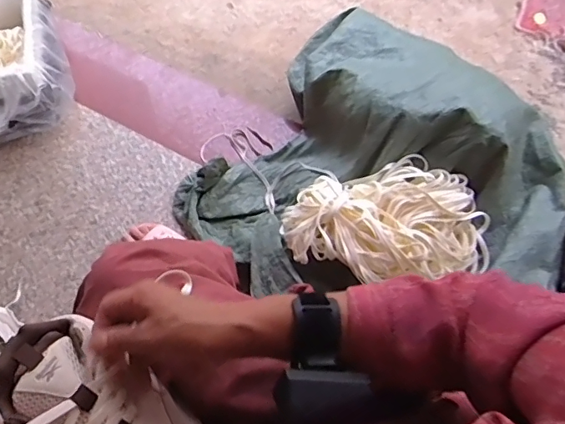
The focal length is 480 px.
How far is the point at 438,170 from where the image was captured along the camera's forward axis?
34.20 inches

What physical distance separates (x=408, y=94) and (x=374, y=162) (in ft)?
0.409

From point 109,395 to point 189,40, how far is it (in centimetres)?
109.9

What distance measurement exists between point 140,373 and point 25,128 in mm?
835

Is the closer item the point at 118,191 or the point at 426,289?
the point at 426,289

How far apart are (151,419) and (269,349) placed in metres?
0.126

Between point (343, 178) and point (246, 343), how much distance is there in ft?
1.876

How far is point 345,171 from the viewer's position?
898 mm

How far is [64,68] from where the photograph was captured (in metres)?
1.039

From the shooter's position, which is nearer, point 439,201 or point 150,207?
point 439,201

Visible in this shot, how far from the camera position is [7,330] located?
2.447ft

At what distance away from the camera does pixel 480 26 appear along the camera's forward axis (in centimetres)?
151.5

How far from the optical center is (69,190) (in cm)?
99.1

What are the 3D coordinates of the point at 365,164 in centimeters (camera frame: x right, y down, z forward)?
(13.9, -8.3, 87.1)

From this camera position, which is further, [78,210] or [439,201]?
[78,210]

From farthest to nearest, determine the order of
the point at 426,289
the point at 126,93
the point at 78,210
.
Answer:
the point at 126,93 > the point at 78,210 > the point at 426,289

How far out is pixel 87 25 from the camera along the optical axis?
1267mm

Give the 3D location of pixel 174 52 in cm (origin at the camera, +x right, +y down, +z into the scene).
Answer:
(-29.1, -42.5, 123.2)

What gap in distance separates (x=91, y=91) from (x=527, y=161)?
0.956 m

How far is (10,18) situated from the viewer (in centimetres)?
107.4

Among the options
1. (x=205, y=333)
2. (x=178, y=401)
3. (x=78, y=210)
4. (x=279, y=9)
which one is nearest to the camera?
(x=205, y=333)

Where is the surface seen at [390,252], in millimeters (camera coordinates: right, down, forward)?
(163, 63, 787)

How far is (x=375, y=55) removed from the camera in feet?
3.215
